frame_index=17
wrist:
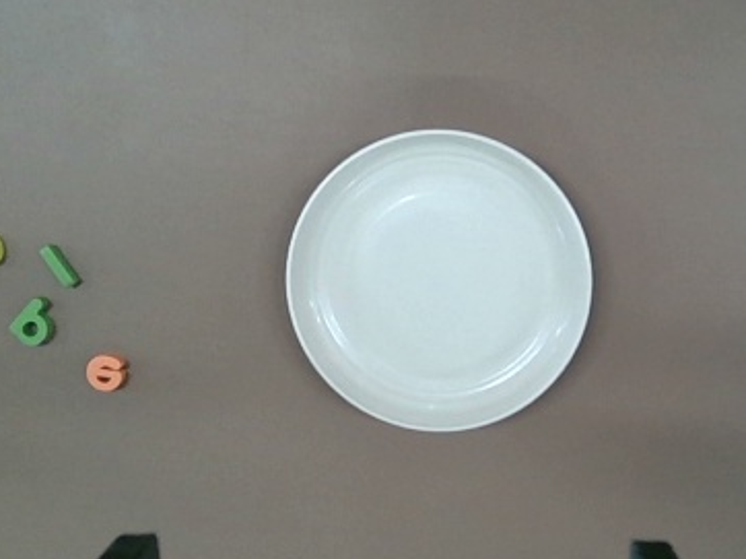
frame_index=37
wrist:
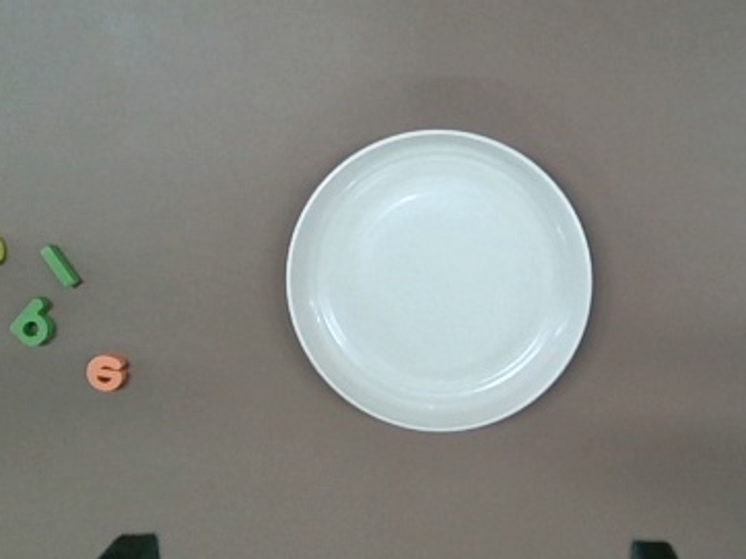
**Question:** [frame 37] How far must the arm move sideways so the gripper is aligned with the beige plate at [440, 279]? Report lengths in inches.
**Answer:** right 0.2 in

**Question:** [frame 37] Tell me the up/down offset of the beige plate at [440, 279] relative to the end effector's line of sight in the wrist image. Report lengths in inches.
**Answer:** up 0.3 in

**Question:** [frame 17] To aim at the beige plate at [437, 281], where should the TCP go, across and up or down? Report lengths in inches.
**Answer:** right 0.1 in / up 0.3 in

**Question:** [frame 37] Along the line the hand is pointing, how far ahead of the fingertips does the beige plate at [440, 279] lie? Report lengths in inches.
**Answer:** roughly 14.8 in

